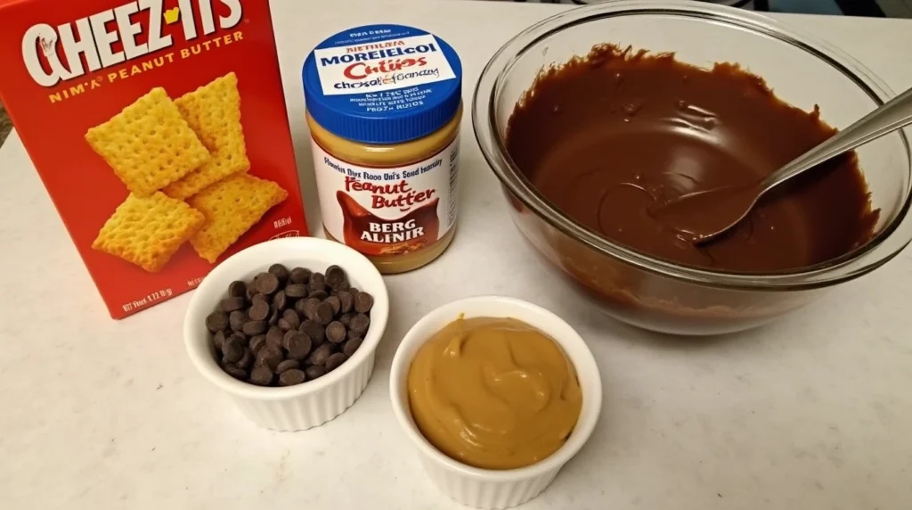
Give me the range from the camera to the white ramekin at x=309, y=392. Close to 485 mm.
Taking depth into account, what's the distance between the peanut butter jar at x=386, y=142 and the bowl rim at x=566, y=346? That's roughly 133 mm.
Work out how far point x=667, y=367 is from the camera's viewpoint. 553 mm or so.
Where along the depth axis is the peanut butter jar, counting from the camera? It's roughly 511 mm from the lens.
What's the distance from my viewpoint to the jar blue lid? It's 517 mm away.
